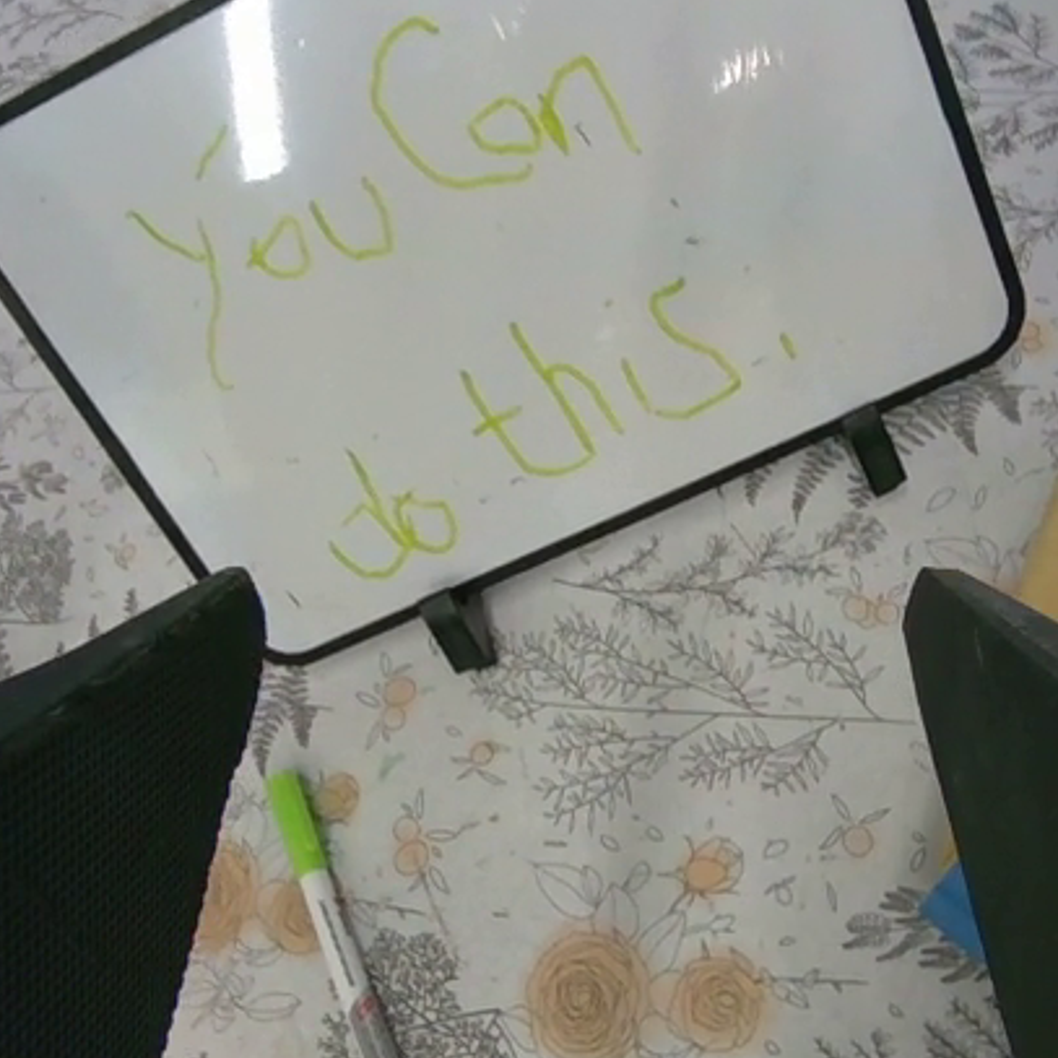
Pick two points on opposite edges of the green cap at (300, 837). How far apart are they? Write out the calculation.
True span ≈ 3.7 cm
Edges: (279, 774), (312, 873)
Span in the image = √((312 - 279)² + (873 - 774)²) = 104 px
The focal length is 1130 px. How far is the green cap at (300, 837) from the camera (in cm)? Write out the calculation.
Distance = focal length · true span / span in the image = 1130 · 3.7 / 104 = 40.2 cm
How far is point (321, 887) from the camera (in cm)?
38.3
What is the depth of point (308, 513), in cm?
39.1
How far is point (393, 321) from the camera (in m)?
0.365
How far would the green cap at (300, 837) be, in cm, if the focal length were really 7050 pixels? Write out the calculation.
Distance = focal length · true span / span in the image = 7050 · 3.7 / 104 = 250.8 cm
